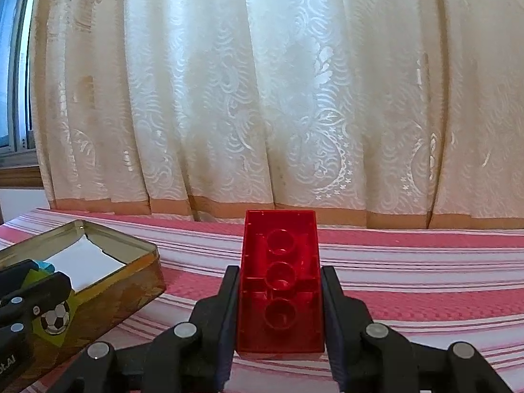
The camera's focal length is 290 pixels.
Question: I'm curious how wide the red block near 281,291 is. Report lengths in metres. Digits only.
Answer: 0.030

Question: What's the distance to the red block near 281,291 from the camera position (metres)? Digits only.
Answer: 0.102

